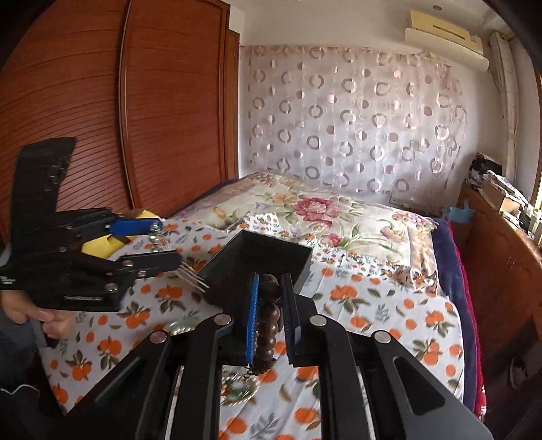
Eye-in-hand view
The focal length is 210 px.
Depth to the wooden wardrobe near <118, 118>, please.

64 centimetres, roughly.

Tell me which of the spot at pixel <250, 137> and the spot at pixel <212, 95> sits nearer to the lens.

The spot at pixel <212, 95> is the nearer one.

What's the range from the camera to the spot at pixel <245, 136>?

The camera is 223 centimetres from the spot at pixel <245, 136>.

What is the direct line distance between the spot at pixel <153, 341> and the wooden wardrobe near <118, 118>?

About 101 centimetres, straight-line.

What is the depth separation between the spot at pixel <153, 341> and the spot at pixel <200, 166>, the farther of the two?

by 114 centimetres

